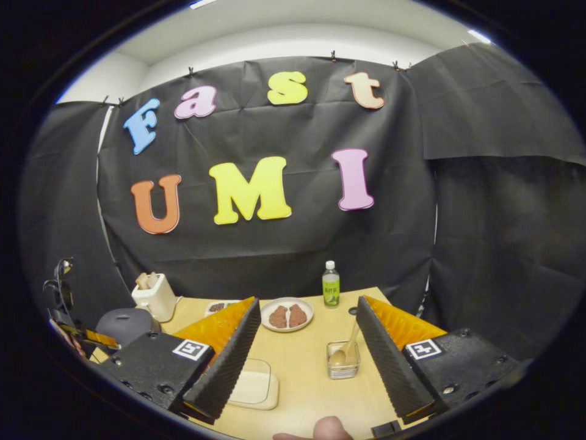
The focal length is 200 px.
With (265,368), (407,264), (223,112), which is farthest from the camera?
(407,264)

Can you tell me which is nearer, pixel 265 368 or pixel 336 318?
pixel 265 368

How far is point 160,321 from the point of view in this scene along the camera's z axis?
54.1 cm

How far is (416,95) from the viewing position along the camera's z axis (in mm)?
736

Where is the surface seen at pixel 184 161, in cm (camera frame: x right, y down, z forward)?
(-51.2, -31.3, 78.1)

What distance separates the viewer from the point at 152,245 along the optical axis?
797 mm

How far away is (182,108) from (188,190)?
1.674 feet

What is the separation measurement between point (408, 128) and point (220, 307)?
131.8 cm

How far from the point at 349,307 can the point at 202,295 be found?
712 mm

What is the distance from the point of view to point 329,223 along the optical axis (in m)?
0.851

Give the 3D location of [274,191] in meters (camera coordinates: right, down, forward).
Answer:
(-0.082, -0.140, 0.842)

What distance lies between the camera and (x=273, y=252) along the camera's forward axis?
0.857 m

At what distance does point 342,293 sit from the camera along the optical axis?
74.5 centimetres

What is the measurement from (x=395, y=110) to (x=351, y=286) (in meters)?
1.071

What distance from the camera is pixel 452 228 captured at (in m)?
0.708

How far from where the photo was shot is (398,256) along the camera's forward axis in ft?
2.858

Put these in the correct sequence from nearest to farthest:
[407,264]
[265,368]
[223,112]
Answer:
[265,368], [223,112], [407,264]

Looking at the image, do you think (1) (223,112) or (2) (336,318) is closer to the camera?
(2) (336,318)

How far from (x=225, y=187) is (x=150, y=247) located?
53.0 centimetres

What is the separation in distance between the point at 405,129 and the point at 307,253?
88.1 centimetres

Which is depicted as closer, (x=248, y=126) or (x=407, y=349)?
(x=407, y=349)

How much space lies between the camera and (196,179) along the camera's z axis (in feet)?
2.625

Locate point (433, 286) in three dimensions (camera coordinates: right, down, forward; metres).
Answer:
(0.770, 0.414, 0.817)
